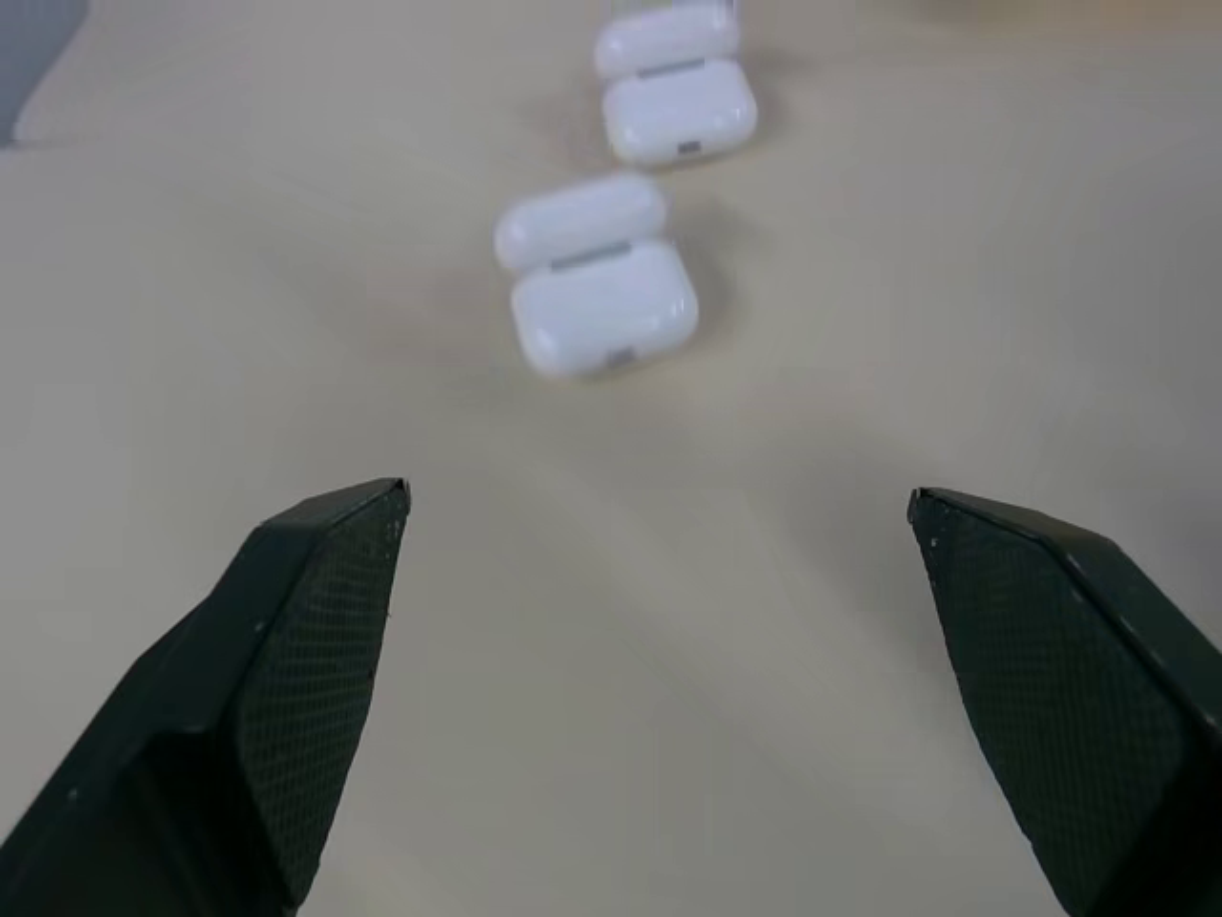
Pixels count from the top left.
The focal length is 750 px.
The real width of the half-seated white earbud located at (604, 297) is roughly 1.9 inches.
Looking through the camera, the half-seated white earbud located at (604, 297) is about 8.2 inches away.
